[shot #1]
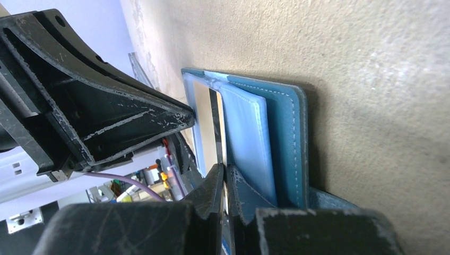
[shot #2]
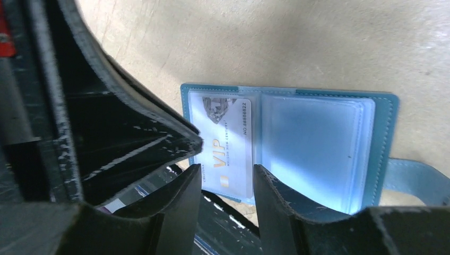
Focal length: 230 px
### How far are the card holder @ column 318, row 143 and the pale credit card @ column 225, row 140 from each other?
7.1 centimeters.

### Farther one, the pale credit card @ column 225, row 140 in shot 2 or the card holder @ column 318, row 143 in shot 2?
The pale credit card.

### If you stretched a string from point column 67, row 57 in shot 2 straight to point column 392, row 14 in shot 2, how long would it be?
14.9 centimeters.

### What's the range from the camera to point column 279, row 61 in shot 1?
8.7 centimeters.

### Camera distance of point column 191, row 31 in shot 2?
18.3 centimeters.

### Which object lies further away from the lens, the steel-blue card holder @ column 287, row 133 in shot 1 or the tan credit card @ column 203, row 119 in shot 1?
The tan credit card.

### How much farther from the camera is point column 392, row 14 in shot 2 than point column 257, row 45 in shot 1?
2.2 centimeters.

